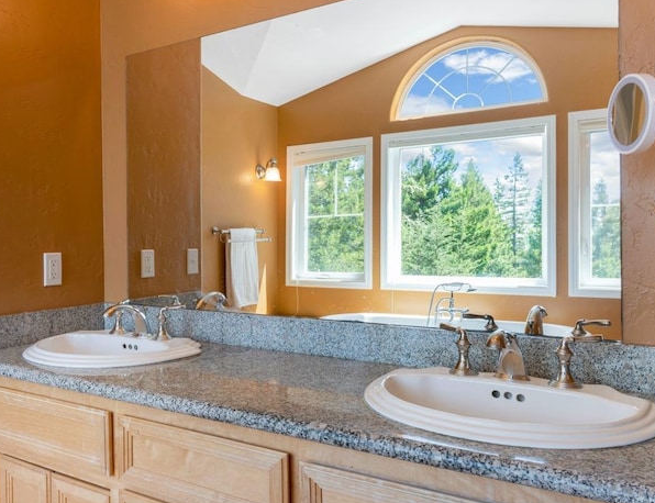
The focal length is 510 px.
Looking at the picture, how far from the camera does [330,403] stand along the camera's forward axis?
41.7 inches

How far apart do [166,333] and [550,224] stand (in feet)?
3.96

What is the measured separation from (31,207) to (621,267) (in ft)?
5.94

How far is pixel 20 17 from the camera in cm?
174

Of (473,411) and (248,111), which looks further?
(248,111)

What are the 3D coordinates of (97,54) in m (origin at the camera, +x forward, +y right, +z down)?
(2.01, -0.91, -0.78)

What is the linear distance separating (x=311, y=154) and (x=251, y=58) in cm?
41

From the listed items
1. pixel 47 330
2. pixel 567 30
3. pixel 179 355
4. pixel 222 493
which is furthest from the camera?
pixel 47 330

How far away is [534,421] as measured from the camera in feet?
3.57

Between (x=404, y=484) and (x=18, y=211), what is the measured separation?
155 centimetres

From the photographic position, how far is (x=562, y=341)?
46.0 inches

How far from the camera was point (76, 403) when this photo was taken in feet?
4.28

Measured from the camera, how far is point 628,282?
119 centimetres

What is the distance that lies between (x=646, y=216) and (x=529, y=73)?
0.46m

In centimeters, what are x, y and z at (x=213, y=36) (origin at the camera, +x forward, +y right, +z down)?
(180, -40, -76)

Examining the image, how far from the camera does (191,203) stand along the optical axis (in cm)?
185

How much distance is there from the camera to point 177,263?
1891 millimetres

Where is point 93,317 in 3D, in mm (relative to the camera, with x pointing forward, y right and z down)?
(1976, -915, 260)

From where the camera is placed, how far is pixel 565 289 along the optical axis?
1266mm

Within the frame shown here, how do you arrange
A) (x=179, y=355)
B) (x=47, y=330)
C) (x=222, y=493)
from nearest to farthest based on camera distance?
1. (x=222, y=493)
2. (x=179, y=355)
3. (x=47, y=330)

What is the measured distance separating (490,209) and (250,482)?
89cm

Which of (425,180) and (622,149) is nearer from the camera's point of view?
(622,149)

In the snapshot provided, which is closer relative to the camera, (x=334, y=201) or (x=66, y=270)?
(x=334, y=201)
